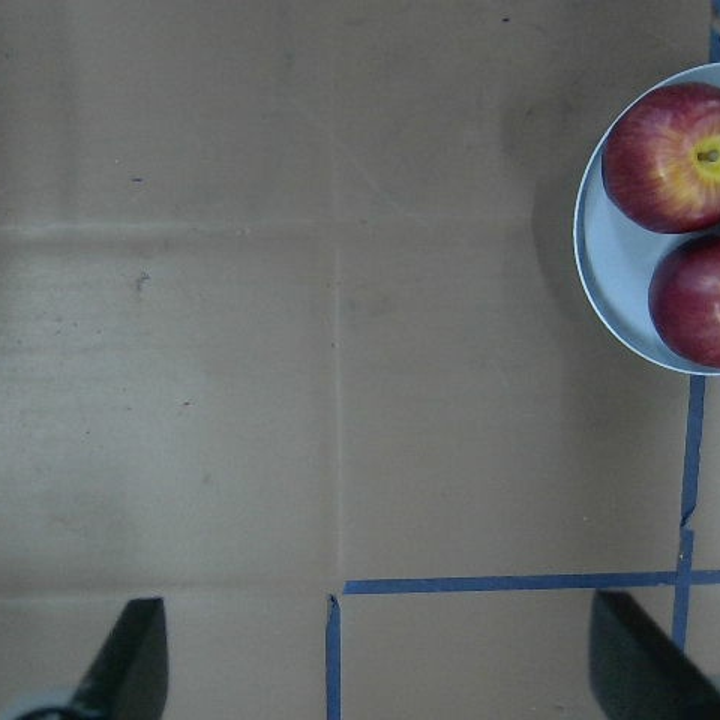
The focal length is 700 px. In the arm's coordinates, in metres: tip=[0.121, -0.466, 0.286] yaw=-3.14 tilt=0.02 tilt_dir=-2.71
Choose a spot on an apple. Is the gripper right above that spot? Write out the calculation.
Apple: at (684, 153)
Going straight down, the gripper lands at: (338, 409)
Offset right in the image ≈ 0.177 m
Offset up in the image ≈ 0.141 m
Image right, in the arm's axes = (cos(yaw), sin(yaw)) = (cos(-3.14), sin(-3.14)) = (-1.000, -0.002)
Image up, in the arm's axes = (-sin(yaw), cos(yaw)) = (0.002, -1.000)
Move = offset right * image right + offset up * image up = 0.177 * (-1.000, -0.002) + 0.141 * (0.002, -1.000) = (-0.177, -0.141) m
Target = tip + move = (0.121, -0.466) + (-0.177, -0.141) = (-0.056, -0.607) m
Distance to move = sqrt((-0.177)^2 + (-0.141)^2) = 0.226 m
Lined up (within 0.02 m)? 0.226 >= 0.02, so no
